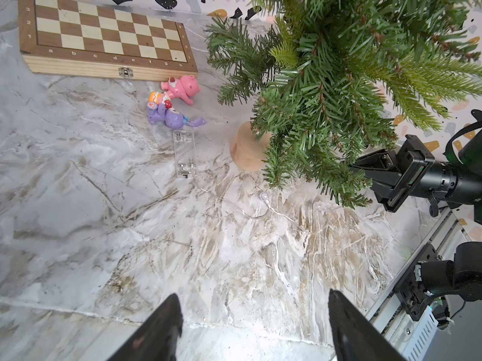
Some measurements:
The pink toy bear: left or right of the hand?
left
What distance separates the pink toy bear from the camera in meters?
around 0.365 metres
Please report the distance between the fingertips and the purple toy at (161, 114). Use meters.
around 0.322 metres
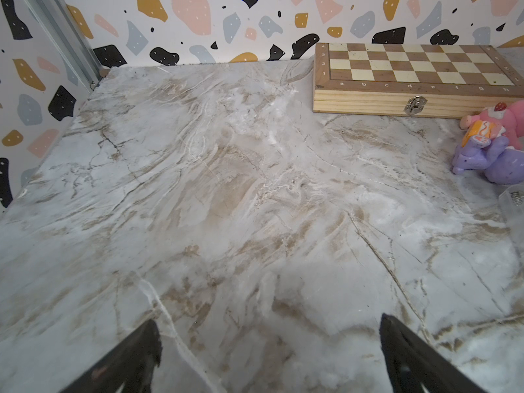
The purple toy at (509, 165): left or right of the hand?
right
What distance separates the purple toy at (509, 165) from the camera in meters?
around 0.191 metres
Please report the distance between the fingertips and the wooden chessboard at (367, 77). Use meters.
around 0.284 metres
